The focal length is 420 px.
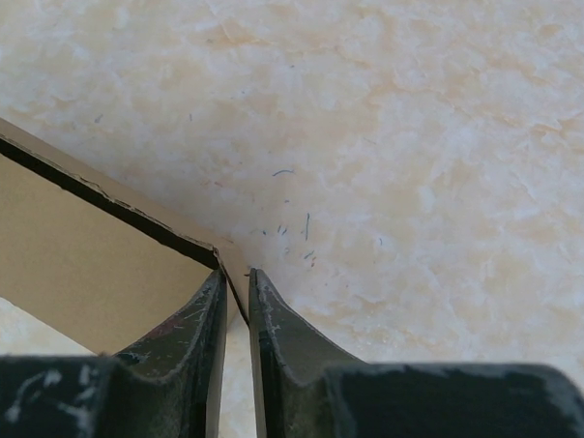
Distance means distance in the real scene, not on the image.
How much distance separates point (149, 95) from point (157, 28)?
0.241 ft

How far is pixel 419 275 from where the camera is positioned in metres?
0.378

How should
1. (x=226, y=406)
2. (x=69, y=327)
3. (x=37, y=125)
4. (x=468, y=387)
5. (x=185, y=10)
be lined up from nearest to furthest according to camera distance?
(x=468, y=387) < (x=69, y=327) < (x=226, y=406) < (x=37, y=125) < (x=185, y=10)

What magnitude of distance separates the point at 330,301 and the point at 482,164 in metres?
0.188

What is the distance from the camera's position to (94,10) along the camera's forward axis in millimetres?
412

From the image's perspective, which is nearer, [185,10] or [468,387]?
[468,387]

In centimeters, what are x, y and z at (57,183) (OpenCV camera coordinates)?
(-11.0, -1.7, 18.6)

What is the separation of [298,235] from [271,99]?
0.135 metres

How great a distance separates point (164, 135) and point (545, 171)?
0.353 meters

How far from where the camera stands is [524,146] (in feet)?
1.331

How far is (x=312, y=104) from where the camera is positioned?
404mm

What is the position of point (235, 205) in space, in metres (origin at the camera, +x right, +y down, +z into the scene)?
(-0.053, -0.012, 0.381)

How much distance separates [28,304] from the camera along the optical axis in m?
0.182

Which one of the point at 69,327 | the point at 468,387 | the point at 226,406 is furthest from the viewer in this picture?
the point at 226,406

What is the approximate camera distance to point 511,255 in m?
0.386

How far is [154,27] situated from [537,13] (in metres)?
0.380

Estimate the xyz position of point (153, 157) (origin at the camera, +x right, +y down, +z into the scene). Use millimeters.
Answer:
(-132, -59, 386)

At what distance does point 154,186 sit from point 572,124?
1.290 ft

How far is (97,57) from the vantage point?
15.86 inches

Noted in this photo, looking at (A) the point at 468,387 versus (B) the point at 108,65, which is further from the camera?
(B) the point at 108,65

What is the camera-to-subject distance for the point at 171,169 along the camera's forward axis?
0.385m

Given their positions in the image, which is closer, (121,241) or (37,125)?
(121,241)

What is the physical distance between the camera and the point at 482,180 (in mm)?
397
